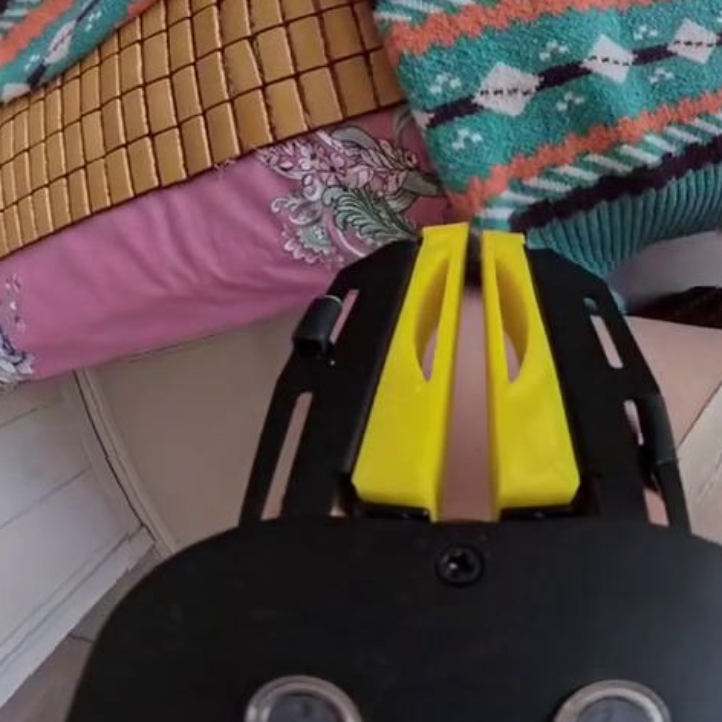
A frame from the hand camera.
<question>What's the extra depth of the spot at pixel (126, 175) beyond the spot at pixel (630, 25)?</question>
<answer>roughly 11.3 centimetres</answer>
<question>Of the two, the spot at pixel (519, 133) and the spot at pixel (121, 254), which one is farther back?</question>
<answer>the spot at pixel (121, 254)</answer>
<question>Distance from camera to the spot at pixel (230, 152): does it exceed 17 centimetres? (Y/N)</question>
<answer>Y</answer>
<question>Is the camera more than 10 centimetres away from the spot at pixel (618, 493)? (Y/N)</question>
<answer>N</answer>
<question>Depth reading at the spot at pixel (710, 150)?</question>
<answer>roughly 20.0 centimetres</answer>
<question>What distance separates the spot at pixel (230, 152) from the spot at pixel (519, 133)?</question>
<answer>roughly 19.2 centimetres</answer>
